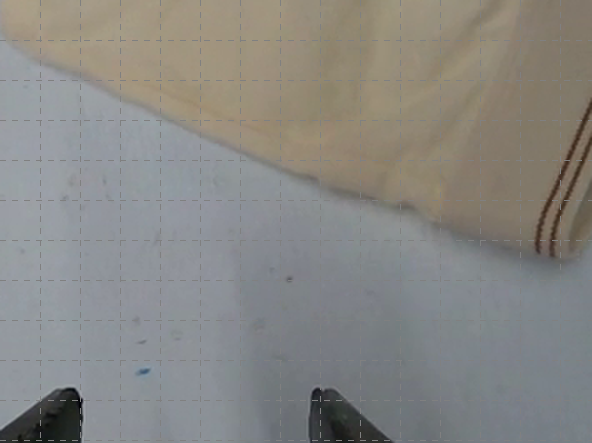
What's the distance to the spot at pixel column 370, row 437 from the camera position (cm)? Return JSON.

{"value_cm": 11.3}

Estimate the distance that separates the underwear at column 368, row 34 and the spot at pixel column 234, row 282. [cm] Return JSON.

{"value_cm": 8.7}

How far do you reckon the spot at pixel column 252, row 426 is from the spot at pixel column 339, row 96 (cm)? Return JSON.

{"value_cm": 10.9}

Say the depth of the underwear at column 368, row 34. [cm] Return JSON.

{"value_cm": 21.7}

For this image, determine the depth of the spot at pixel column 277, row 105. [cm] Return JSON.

{"value_cm": 22.3}

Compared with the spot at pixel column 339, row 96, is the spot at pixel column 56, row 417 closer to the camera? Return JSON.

{"value": true}

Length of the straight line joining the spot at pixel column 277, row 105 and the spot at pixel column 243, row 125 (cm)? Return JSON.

{"value_cm": 1.3}

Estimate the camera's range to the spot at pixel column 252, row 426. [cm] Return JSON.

{"value_cm": 22.3}

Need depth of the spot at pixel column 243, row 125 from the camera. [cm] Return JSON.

{"value_cm": 22.6}

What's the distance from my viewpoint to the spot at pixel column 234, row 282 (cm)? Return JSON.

{"value_cm": 22.6}

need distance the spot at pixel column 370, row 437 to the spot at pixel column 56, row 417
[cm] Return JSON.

{"value_cm": 5.6}

